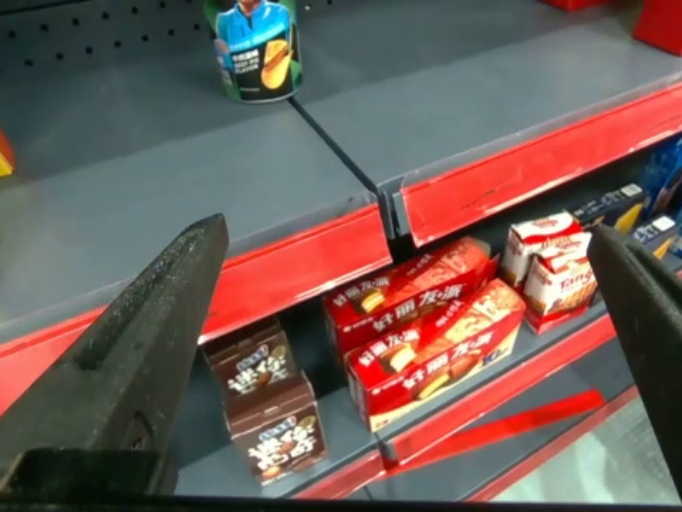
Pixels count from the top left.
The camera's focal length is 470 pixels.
Tell me the distance from the camera to the shelf at (201,185). [cm] Just the number. -> 31.9
